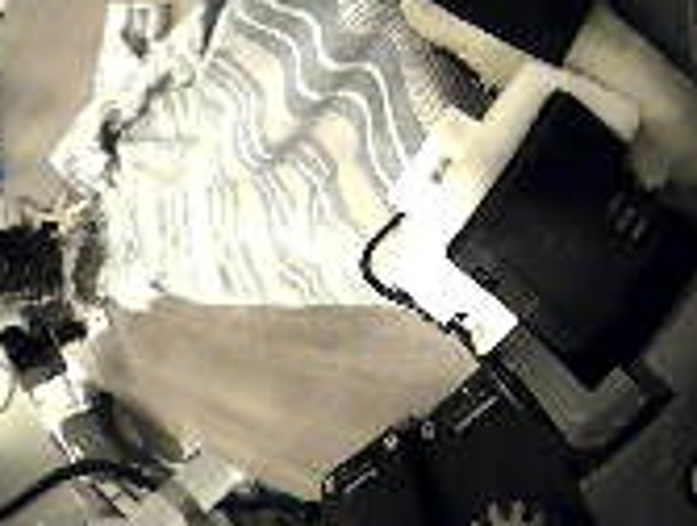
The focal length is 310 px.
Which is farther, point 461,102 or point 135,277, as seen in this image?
point 135,277

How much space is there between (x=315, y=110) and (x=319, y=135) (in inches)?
0.68

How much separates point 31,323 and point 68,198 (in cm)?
18.1

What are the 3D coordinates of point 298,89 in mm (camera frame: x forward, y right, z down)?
(194, -31, -117)

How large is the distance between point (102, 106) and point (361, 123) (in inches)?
10.09

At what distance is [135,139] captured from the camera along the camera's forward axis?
9.89 inches

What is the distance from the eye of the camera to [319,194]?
0.712 ft

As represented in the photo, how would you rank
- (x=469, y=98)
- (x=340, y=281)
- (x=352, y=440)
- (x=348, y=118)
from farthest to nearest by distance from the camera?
(x=352, y=440) > (x=340, y=281) > (x=348, y=118) > (x=469, y=98)

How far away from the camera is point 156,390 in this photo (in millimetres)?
435

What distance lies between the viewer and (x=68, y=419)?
1112mm

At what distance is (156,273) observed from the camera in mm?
287

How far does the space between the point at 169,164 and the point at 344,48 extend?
18.7cm

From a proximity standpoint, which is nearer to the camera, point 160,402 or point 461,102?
point 461,102

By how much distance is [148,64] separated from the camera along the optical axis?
0.210 metres

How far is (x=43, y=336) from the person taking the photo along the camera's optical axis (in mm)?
253

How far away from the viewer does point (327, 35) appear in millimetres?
171

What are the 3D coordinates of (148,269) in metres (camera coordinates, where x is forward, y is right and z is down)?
(0.287, -0.207, 0.008)

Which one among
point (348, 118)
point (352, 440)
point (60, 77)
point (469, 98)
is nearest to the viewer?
point (469, 98)

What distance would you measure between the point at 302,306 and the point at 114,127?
0.850 feet

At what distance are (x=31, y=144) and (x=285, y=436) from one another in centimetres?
79.6

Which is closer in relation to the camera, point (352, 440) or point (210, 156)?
point (210, 156)

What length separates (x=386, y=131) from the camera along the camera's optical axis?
0.185 m

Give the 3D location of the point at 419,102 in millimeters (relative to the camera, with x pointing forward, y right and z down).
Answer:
(170, 43, -92)
